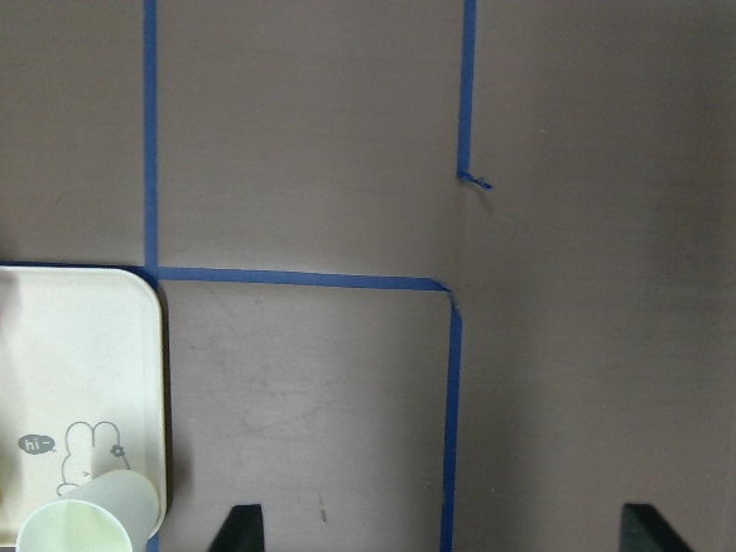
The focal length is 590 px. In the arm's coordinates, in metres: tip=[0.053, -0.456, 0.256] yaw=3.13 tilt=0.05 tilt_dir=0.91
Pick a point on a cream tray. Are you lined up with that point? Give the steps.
Cream tray: at (110, 329)
Spot straight below the gripper: (432, 329)
Offset right in the image ≈ -0.236 m
Offset up in the image ≈ 0.003 m
Image right, in the arm's axes = (cos(yaw), sin(yaw)) = (cos(3.13), sin(3.13)) = (-1.000, 0.012)
Image up, in the arm's axes = (-sin(yaw), cos(yaw)) = (-0.012, -1.000)
Move = offset right × image right + offset up × image up = -0.236 × (-1.000, 0.012) + 0.003 × (-0.012, -1.000) = (0.236, -0.006) m
Goal = tip + move = (0.053, -0.456) + (0.236, -0.006) = (0.289, -0.462) m
Length of the move = √(0.236² + (-0.006)²) = 0.236 m
Lined up (within 0.02 m)? 0.236 ≥ 0.02, so no
